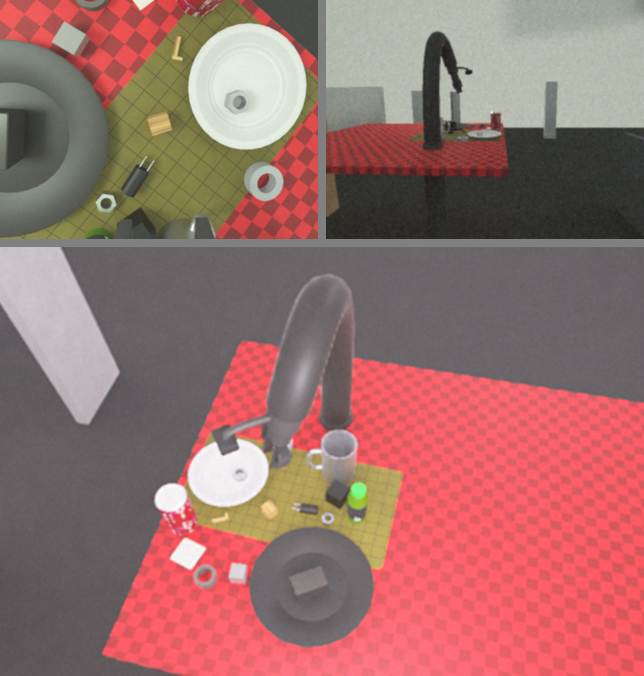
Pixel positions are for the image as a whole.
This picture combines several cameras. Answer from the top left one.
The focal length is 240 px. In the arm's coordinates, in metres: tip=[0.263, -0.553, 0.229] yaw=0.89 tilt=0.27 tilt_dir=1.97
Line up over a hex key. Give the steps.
Hex key: at (176, 50)
Where the gripper would land: (141, 133)
Offset right in the image ≈ 0.055 m
Offset up in the image ≈ 0.123 m
Image right, in the arm's axes = (cos(yaw), sin(yaw)) = (cos(0.89), sin(0.89)) = (0.629, 0.777)
Image up, in the arm's axes = (-sin(yaw), cos(yaw)) = (-0.777, 0.629)
Move = offset right × image right + offset up × image up = 0.055 × (0.629, 0.777) + 0.123 × (-0.777, 0.629) = (-0.061, 0.120) m
Target = tip + move = (0.263, -0.553) + (-0.061, 0.120) = (0.202, -0.433) m
Distance to move = √((-0.061)² + 0.120²) = 0.135 m
Lined up already (within 0.02 m)? 0.135 ≥ 0.02, so no
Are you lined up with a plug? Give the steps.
Plug: at (136, 179)
Where the gripper would land: (141, 133)
Offset right in the image ≈ -0.009 m
Offset up in the image ≈ -0.062 m
Image right, in the arm's axes = (cos(yaw), sin(yaw)) = (cos(0.89), sin(0.89)) = (0.629, 0.777)
Image up, in the arm's axes = (-sin(yaw), cos(yaw)) = (-0.777, 0.629)
Move = offset right × image right + offset up × image up = -0.009 × (0.629, 0.777) + (-0.062) × (-0.777, 0.629) = (0.043, -0.046) m
Target = tip + move = (0.263, -0.553) + (0.043, -0.046) = (0.306, -0.599) m
Distance to move = √(0.043² + (-0.046)²) = 0.063 m
Lined up (within 0.02 m)? 0.063 ≥ 0.02, so no
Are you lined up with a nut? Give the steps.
Nut: at (104, 206)
Where the gripper would land: (141, 133)
Offset right in the image ≈ -0.056 m
Offset up in the image ≈ -0.104 m
Image right, in the arm's axes = (cos(yaw), sin(yaw)) = (cos(0.89), sin(0.89)) = (0.629, 0.777)
Image up, in the arm's axes = (-sin(yaw), cos(yaw)) = (-0.777, 0.629)
Move = offset right × image right + offset up × image up = -0.056 × (0.629, 0.777) + (-0.104) × (-0.777, 0.629) = (0.046, -0.109) m
Target = tip + move = (0.263, -0.553) + (0.046, -0.109) = (0.309, -0.662) m
Distance to move = √(0.046² + (-0.109)²) = 0.118 m
Lined up (within 0.02 m)? 0.118 ≥ 0.02, so no
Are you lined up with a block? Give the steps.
Block: at (159, 123)
Where the gripper would land: (141, 133)
Offset right in the image ≈ 0.025 m
Offset up in the image ≈ 0.017 m
Image right, in the arm's axes = (cos(yaw), sin(yaw)) = (cos(0.89), sin(0.89)) = (0.629, 0.777)
Image up, in the arm's axes = (-sin(yaw), cos(yaw)) = (-0.777, 0.629)
Move = offset right × image right + offset up × image up = 0.025 × (0.629, 0.777) + 0.017 × (-0.777, 0.629) = (0.003, 0.030) m
Target = tip + move = (0.263, -0.553) + (0.003, 0.030) = (0.266, -0.523) m
Distance to move = √(0.003² + 0.030²) = 0.030 m
Lined up (within 0.02 m)? 0.030 ≥ 0.02, so no
